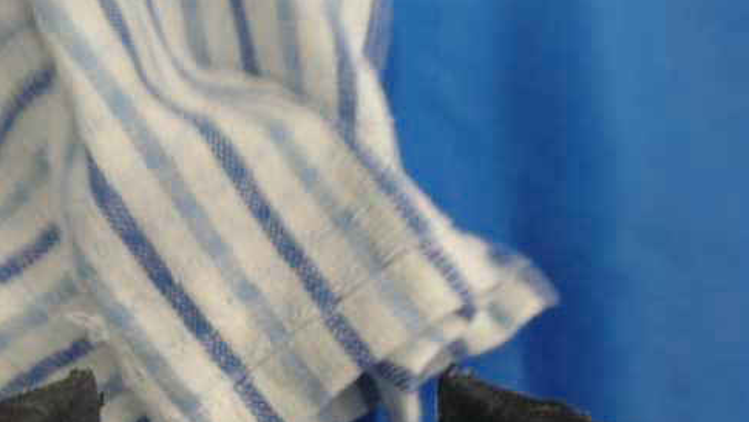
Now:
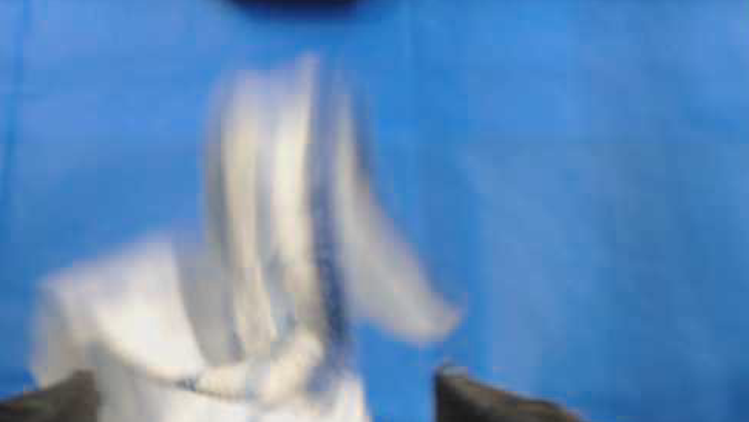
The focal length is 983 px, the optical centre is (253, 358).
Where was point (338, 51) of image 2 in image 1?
out of view
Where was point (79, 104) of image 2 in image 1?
out of view
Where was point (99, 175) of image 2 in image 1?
out of view
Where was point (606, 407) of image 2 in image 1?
out of view
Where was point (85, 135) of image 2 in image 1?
out of view
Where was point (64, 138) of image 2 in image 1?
out of view
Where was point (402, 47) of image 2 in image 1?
out of view
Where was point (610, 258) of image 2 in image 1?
out of view
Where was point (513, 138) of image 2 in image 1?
out of view
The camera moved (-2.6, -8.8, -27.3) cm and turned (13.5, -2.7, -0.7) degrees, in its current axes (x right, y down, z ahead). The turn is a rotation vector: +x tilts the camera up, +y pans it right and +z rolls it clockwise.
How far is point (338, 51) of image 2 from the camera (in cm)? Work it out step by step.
In image 1: out of view, so can't triangulate
Depth ≈ 67.8 cm
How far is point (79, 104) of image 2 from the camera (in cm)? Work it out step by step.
In image 1: out of view, so can't triangulate
Depth ≈ 67.3 cm
